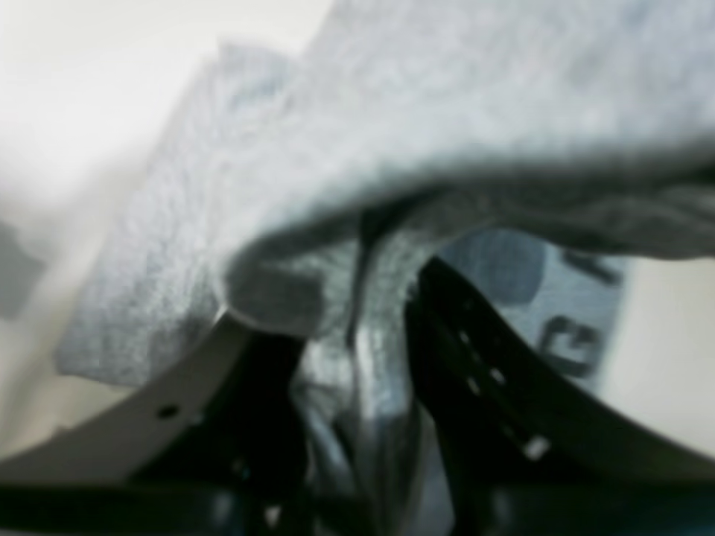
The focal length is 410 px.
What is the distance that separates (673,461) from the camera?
0.149 ft

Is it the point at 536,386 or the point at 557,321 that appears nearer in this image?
the point at 536,386

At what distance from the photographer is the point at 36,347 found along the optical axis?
19.9cm

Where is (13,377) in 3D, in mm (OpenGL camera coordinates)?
(-159, -51, -199)

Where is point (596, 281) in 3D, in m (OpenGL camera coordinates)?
(0.124, -0.007, -0.203)

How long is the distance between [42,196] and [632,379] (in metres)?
0.305

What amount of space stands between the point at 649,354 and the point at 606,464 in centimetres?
20.2

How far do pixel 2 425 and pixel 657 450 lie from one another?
0.840 feet

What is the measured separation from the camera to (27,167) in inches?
7.90

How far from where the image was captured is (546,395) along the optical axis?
0.060 meters

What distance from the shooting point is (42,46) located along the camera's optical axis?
0.203 metres

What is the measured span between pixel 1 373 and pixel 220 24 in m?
0.194

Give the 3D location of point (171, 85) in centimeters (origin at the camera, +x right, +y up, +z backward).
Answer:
(-8.9, 8.8, -20.3)

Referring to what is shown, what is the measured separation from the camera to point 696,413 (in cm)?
20.3

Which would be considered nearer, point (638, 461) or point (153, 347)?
point (638, 461)

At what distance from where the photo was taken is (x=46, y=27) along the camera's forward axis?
0.203m

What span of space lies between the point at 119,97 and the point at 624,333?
0.278 metres

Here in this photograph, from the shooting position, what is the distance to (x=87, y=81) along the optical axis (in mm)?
202

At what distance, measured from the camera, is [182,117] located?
20.1cm

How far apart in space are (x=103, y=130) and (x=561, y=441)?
0.228 meters
